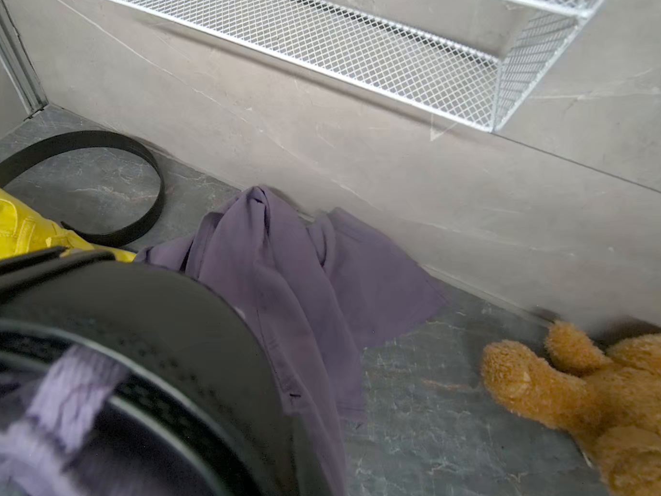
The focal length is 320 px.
- the spot at pixel (375, 223) z distance from camera (inches): 21.4
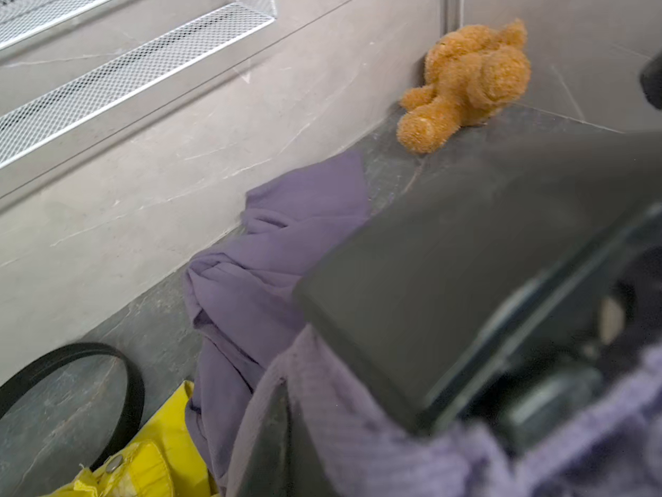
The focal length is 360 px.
- the spot at pixel (518, 77) z distance from camera (inches): 19.5
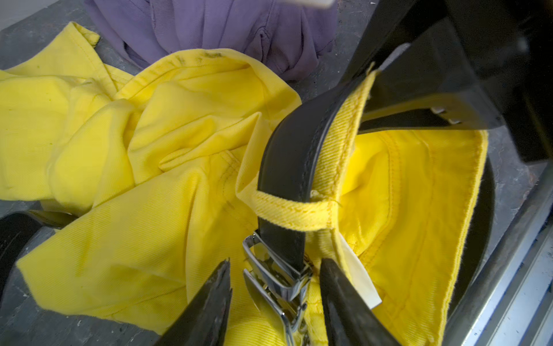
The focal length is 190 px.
- the spot at pixel (168, 44) z distance from camera (inches): 9.5
